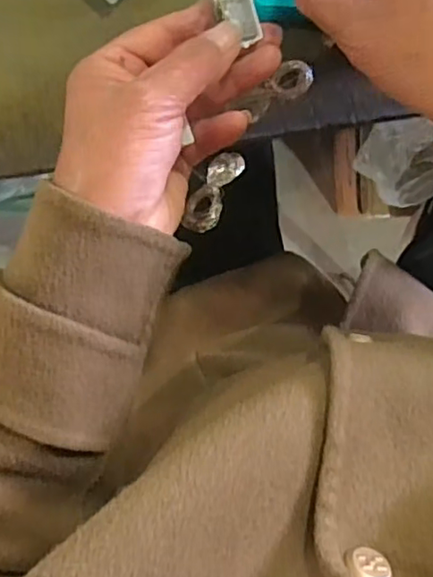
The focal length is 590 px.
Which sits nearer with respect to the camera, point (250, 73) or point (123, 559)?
point (123, 559)

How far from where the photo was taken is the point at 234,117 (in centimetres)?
26.6

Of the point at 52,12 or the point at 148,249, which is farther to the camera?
the point at 52,12

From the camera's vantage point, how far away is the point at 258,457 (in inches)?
8.58

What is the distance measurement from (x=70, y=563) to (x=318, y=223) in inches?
35.90

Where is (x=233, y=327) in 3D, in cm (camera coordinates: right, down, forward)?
(1.4, 3.1, 46.4)

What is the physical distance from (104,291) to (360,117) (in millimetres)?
182

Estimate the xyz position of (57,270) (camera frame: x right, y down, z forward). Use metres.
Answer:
(-0.066, -0.008, 0.245)

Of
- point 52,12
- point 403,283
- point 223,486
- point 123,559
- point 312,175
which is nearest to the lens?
point 123,559

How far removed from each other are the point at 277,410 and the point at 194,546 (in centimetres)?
6.0

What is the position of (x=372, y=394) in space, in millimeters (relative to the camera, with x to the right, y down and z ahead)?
(64, 43, 241)

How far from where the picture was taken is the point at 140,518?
0.634ft

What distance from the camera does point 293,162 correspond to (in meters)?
1.027

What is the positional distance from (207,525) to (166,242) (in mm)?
123

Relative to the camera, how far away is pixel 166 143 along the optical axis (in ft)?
0.832

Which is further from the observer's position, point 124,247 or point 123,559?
point 124,247

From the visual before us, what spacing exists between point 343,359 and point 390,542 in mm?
70

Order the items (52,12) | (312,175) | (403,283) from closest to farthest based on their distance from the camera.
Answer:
1. (52,12)
2. (403,283)
3. (312,175)

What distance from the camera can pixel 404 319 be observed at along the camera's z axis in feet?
1.243

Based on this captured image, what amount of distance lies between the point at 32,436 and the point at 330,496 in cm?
12.5

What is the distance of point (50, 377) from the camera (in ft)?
0.827

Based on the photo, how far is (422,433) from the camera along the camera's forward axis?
0.788ft

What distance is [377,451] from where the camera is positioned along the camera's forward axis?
0.767 feet
